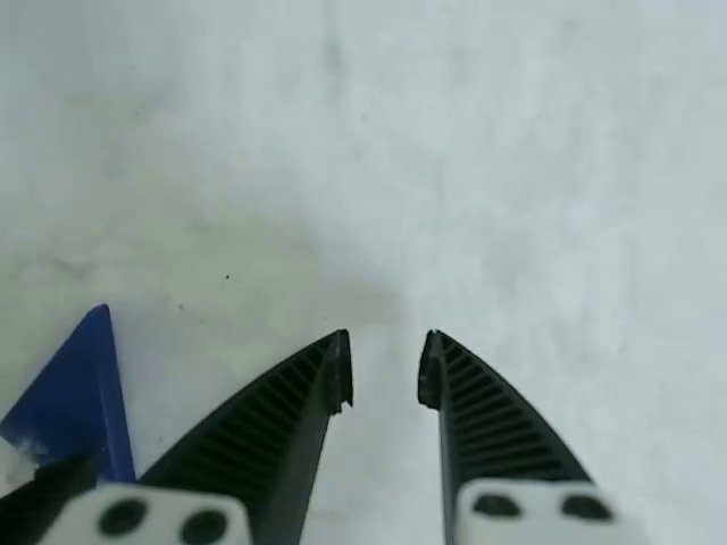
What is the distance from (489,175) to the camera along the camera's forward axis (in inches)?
4.96

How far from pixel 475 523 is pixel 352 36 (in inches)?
4.12

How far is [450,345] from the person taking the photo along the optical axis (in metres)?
0.12

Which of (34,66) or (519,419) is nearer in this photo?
(519,419)

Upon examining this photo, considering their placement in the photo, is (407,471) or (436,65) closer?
(436,65)

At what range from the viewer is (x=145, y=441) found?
0.475ft

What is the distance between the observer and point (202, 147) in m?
0.13

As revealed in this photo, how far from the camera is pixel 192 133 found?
0.13m

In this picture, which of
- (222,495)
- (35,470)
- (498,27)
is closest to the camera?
(222,495)

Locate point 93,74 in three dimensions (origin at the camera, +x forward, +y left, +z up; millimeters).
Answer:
(125, 69, 48)

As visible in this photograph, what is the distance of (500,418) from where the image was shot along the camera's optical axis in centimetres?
9.7

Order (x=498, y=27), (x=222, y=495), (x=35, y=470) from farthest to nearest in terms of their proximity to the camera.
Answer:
(x=35, y=470), (x=498, y=27), (x=222, y=495)

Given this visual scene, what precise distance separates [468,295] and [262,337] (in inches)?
2.19

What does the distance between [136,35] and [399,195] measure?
0.240 ft

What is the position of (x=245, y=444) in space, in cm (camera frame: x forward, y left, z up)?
(9.0, 2.3, -3.0)

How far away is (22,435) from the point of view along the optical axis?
0.14 meters

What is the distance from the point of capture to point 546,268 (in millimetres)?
130

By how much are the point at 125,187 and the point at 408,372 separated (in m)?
0.09

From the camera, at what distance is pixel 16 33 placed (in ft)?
0.40

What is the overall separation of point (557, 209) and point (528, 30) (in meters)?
0.04

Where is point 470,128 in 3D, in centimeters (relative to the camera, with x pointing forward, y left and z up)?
(12.4, -2.3, 3.5)

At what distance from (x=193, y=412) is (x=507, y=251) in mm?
96

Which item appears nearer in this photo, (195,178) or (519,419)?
(519,419)
